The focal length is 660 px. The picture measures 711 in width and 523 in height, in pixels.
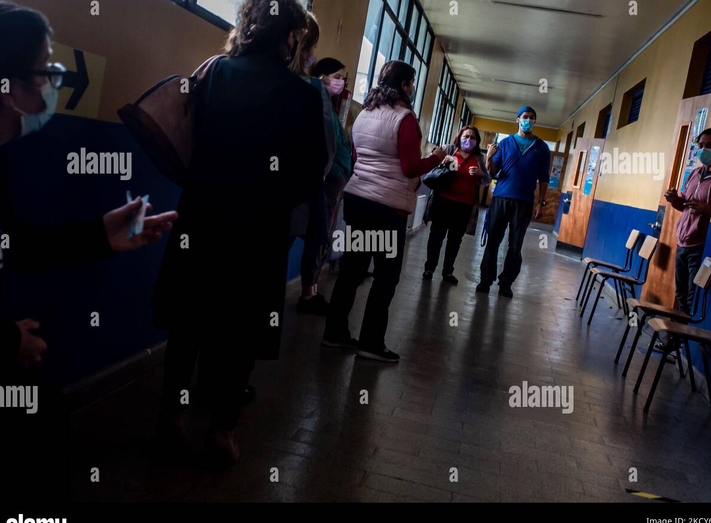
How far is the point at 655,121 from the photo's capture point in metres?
7.75

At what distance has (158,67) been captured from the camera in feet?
8.82

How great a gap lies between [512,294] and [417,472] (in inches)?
165

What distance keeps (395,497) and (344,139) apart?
2145 mm

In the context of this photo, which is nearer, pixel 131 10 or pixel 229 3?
pixel 131 10

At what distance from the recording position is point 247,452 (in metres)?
2.34

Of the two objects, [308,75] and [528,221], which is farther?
[528,221]

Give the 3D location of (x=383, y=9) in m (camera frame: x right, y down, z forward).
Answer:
(0.29, -2.57, 6.79)

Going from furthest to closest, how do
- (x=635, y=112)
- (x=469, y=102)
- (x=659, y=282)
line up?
(x=469, y=102)
(x=635, y=112)
(x=659, y=282)

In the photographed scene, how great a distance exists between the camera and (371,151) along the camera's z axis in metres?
3.43

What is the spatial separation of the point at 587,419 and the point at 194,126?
2338mm

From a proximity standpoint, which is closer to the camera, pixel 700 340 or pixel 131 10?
pixel 131 10

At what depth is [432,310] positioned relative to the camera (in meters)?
5.12

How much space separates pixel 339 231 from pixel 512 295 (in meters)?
1.75

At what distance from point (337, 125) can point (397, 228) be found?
62 cm

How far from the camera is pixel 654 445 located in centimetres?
301

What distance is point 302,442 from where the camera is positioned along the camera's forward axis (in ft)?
8.14

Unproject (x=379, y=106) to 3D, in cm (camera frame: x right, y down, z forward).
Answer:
(12, -79, 340)

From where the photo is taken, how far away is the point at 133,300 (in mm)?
2869

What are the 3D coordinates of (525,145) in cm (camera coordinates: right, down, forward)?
(155, -106, 602)

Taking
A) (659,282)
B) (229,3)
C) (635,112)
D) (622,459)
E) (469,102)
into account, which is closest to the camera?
(622,459)

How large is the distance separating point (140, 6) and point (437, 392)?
216 cm

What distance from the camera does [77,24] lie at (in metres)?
2.14
